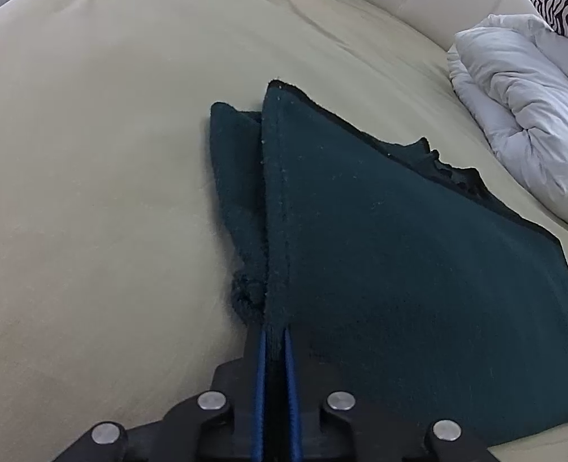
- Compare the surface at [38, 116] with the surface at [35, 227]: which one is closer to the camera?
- The surface at [35, 227].
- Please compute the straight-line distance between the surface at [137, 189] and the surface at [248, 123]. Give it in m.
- 0.091 m.
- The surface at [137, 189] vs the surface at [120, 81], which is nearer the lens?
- The surface at [137, 189].
